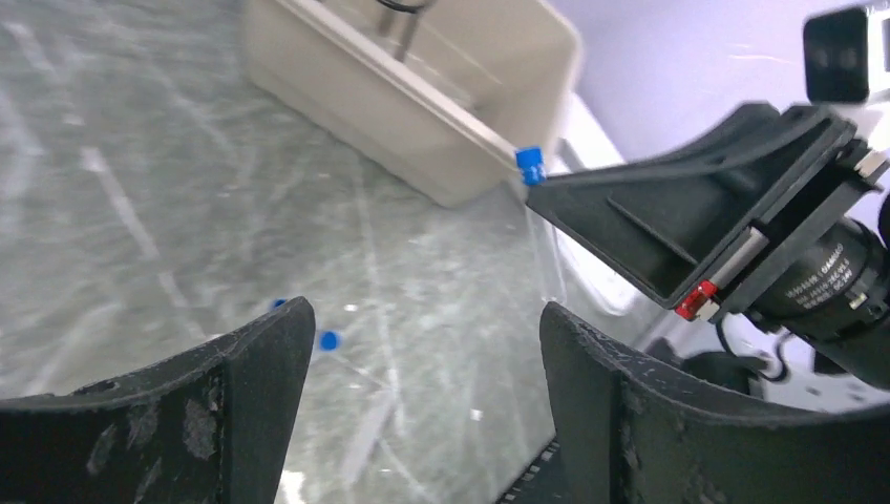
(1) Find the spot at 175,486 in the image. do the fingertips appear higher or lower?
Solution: The fingertips are higher in the image.
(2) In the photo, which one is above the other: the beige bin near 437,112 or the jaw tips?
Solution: In the photo, the beige bin near 437,112 is above the jaw tips.
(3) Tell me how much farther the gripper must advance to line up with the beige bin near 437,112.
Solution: 8.8 in or so.
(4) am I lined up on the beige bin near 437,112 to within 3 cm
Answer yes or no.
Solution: No
